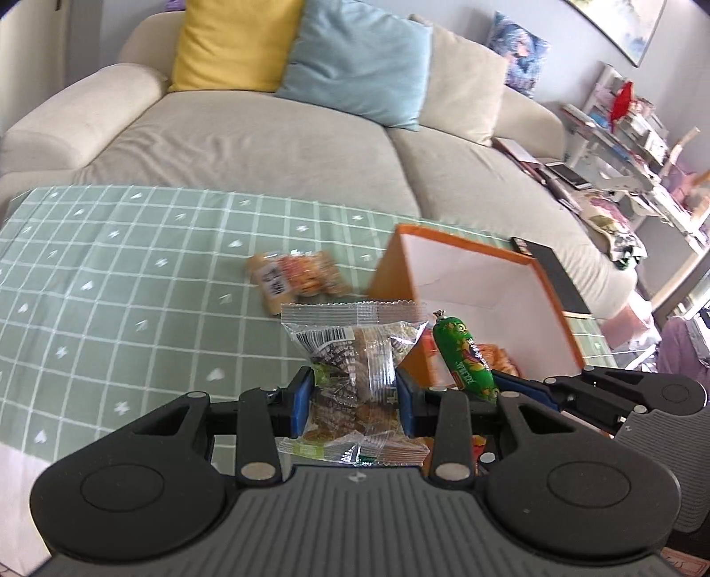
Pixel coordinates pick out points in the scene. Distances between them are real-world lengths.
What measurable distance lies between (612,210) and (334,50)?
1.186m

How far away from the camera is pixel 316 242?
48.3 cm

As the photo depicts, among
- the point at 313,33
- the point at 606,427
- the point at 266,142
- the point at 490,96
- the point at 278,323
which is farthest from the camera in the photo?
the point at 490,96

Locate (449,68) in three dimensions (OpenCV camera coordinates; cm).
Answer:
(32.1, -78.4, 90.6)

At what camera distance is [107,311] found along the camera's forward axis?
1.002 feet

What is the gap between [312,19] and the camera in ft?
2.361

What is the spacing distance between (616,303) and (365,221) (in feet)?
3.629

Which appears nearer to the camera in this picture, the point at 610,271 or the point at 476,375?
the point at 476,375

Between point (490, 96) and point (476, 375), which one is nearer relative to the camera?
point (476, 375)

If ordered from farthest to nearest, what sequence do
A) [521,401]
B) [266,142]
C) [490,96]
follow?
[490,96], [266,142], [521,401]

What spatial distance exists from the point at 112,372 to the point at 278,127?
2.120ft

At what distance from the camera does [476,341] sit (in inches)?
17.36

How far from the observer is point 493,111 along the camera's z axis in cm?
102.9

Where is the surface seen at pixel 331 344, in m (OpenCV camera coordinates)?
(-0.011, 0.020, 0.139)

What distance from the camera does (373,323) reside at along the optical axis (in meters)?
0.147

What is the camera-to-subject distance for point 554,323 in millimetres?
363

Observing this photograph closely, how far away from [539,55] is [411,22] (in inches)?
27.66

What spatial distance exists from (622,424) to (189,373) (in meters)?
0.351

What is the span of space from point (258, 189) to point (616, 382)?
574 millimetres

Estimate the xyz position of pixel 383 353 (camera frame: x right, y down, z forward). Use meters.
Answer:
(0.011, 0.024, 0.137)

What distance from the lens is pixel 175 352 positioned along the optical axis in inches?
12.14

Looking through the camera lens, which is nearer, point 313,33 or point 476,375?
point 476,375

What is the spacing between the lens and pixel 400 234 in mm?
351
